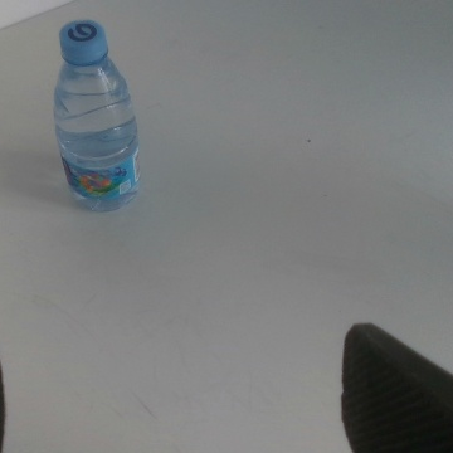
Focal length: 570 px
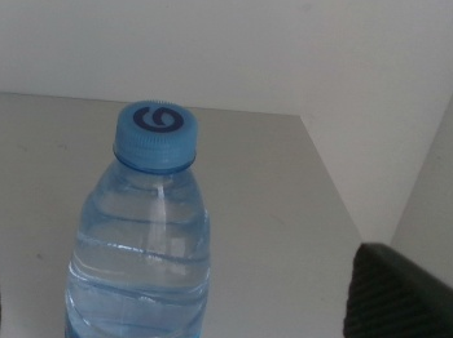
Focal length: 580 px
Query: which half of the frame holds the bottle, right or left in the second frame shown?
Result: left
